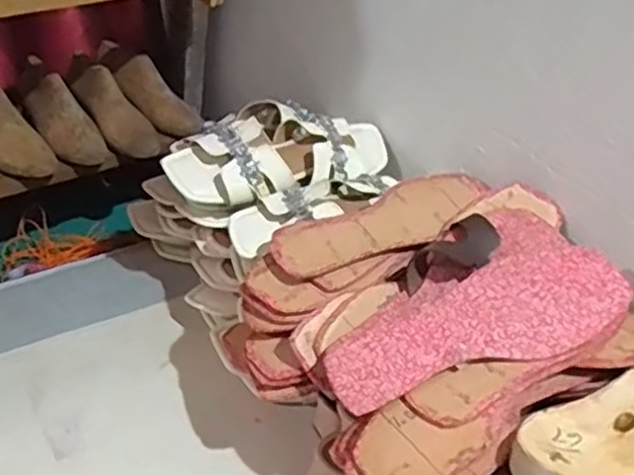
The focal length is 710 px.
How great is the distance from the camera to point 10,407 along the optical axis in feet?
2.295

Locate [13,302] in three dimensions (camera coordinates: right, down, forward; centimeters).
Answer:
(-36.9, 7.8, 82.1)

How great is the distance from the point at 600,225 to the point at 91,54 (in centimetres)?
83.3

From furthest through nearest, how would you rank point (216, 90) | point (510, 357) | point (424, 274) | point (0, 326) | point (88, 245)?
point (216, 90), point (88, 245), point (0, 326), point (424, 274), point (510, 357)

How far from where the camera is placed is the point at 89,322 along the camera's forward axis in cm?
81.6

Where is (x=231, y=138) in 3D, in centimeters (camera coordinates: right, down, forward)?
(-9.2, -10.6, 75.6)

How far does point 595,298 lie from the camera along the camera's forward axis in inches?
24.21

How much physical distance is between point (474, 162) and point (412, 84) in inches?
4.82

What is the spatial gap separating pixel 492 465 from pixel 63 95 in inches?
30.35

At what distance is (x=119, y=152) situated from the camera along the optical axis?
40.45 inches

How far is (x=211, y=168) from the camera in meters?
0.768

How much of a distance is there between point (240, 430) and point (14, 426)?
23.3cm

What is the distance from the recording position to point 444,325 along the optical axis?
1.984 ft

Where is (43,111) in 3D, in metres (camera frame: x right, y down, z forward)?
(-0.396, -0.183, 0.992)

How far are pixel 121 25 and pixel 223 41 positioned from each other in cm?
18.7

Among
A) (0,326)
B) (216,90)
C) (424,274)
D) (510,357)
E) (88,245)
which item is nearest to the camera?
(510,357)

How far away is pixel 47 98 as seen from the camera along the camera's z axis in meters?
0.995

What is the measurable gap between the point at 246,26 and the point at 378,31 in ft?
1.468

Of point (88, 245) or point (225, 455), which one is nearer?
point (225, 455)

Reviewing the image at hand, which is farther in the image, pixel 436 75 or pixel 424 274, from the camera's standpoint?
pixel 436 75

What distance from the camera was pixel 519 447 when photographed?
1.738 ft

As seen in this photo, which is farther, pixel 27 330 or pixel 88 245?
pixel 88 245

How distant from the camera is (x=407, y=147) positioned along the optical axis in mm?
861
